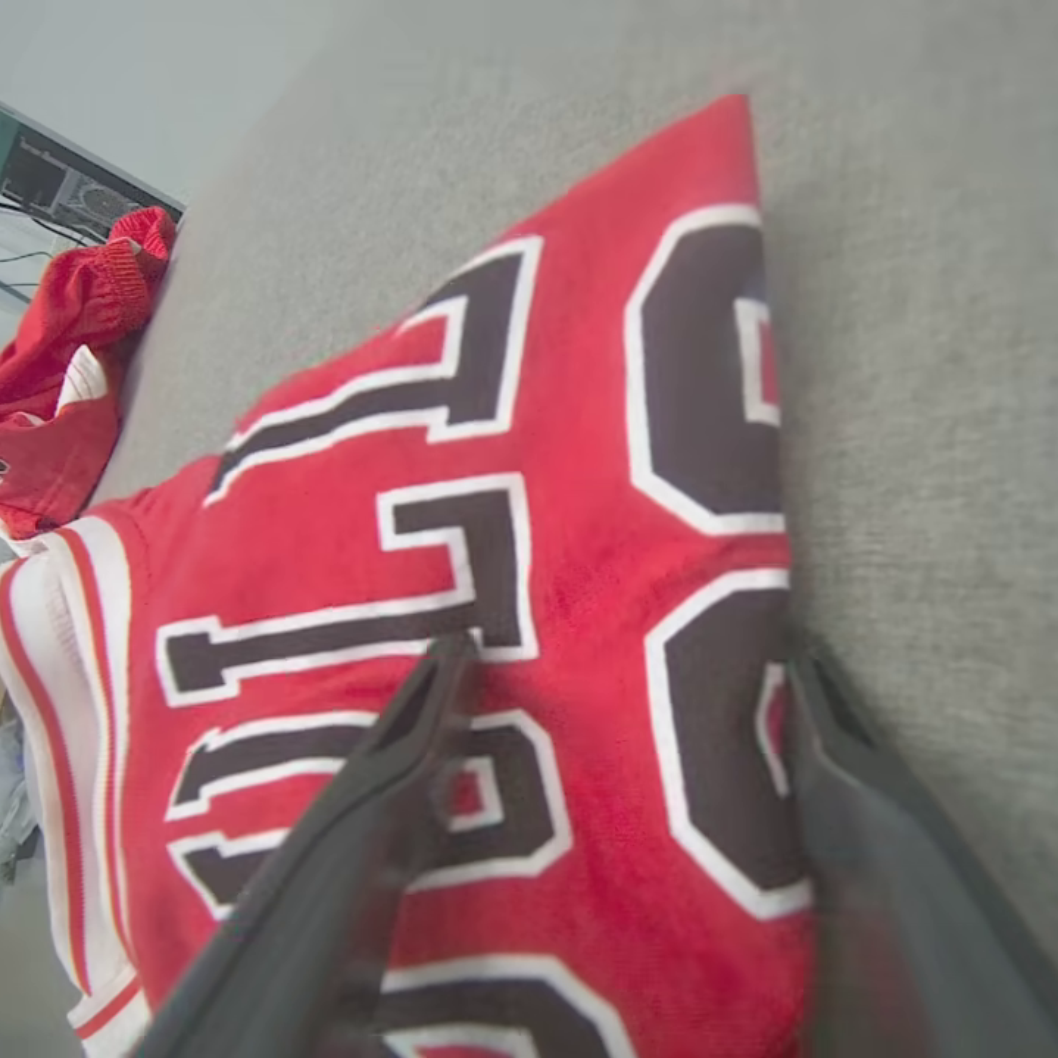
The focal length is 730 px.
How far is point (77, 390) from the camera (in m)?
0.373
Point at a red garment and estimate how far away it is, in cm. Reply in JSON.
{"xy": [36, 414], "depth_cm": 37.5}
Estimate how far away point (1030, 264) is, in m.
0.080
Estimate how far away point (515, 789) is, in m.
0.092
